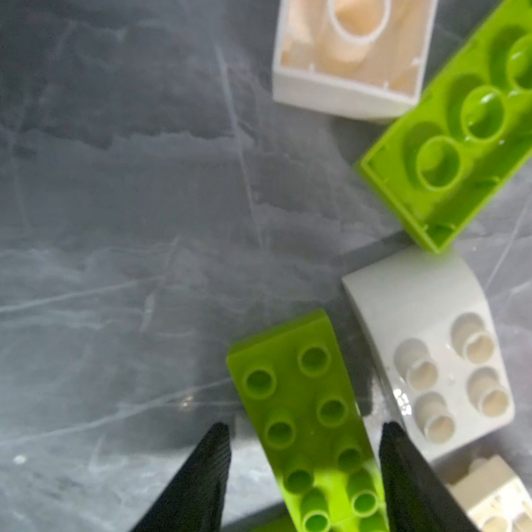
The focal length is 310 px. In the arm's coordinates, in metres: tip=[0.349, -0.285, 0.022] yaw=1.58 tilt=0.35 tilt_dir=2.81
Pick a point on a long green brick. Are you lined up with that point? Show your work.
Long green brick: at (290, 369)
Where the gripper would land: (306, 443)
Offset right in the picture ≈ -0.006 m
Offset up in the picture ≈ 0.024 m
Picture right, in the arm's axes = (cos(yaw), sin(yaw)) = (cos(1.58), sin(1.58)) = (-0.009, 1.000)
Picture up, in the arm's axes = (-sin(yaw), cos(yaw)) = (-1.000, -0.009)
Move = offset right · picture right + offset up · picture up = -0.006 · (-0.009, 1.000) + 0.024 · (-1.000, -0.009) = (-0.024, -0.006) m
Target = tip + move = (0.349, -0.285) + (-0.024, -0.006) = (0.325, -0.291) m
Distance to move = √((-0.024)² + (-0.006)²) = 0.025 m
Lined up (within 0.02 m)? 0.025 ≥ 0.02, so no
